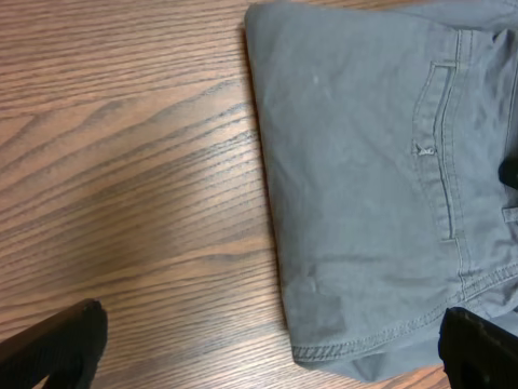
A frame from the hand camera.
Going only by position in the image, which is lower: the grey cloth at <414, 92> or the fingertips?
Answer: the fingertips
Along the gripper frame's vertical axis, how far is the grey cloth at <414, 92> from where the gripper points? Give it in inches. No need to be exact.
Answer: up by 1 in
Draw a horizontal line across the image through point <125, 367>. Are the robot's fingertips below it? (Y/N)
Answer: N
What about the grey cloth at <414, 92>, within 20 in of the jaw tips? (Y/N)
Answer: Y
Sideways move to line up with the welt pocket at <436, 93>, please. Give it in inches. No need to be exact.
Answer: right by 5 in
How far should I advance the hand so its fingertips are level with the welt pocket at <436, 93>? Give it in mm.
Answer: 221 mm
